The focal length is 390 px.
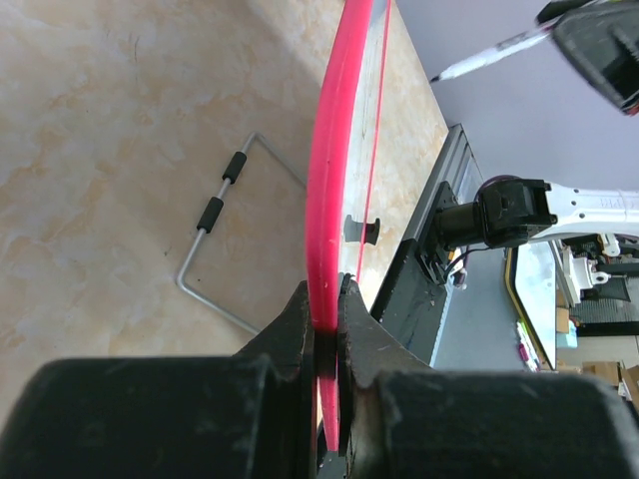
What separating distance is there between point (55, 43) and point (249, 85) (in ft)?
0.489

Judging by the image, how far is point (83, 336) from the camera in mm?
205

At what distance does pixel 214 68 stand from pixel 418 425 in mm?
330

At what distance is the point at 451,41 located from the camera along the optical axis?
2.343ft

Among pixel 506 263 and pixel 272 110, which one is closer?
pixel 272 110

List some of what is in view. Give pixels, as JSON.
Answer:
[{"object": "bent wire stand", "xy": [215, 200]}]

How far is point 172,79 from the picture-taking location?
27.6cm

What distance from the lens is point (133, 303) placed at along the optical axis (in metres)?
0.229

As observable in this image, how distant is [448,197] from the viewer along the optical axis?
0.653m

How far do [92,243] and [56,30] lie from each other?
0.409ft

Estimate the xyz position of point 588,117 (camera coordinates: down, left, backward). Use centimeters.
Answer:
(-22.6, -48.5, -70.8)

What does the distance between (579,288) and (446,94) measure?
103.3 centimetres

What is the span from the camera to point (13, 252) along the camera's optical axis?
0.616 feet

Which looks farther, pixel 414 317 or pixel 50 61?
pixel 414 317

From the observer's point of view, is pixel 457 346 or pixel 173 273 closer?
pixel 173 273

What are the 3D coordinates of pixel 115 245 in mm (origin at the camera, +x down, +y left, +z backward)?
(3, 122, -226)

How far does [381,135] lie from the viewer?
52.4 centimetres

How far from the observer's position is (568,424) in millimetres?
33
